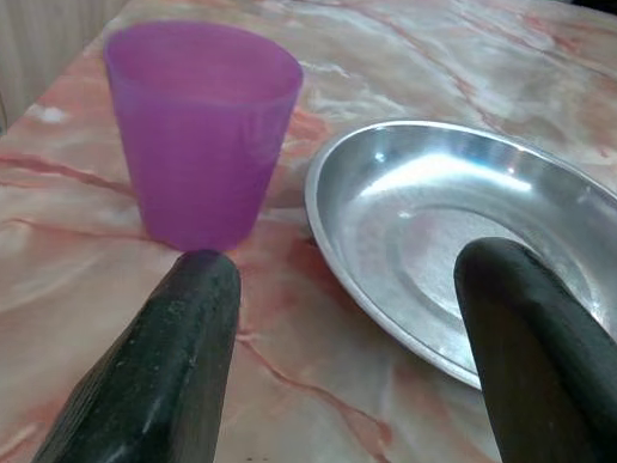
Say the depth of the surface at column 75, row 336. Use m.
0.182 metres

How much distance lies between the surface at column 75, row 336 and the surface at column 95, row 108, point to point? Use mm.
173 millimetres

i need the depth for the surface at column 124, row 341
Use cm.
6.7 centimetres

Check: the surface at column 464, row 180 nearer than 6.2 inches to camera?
No

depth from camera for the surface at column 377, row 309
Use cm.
18.0 centimetres

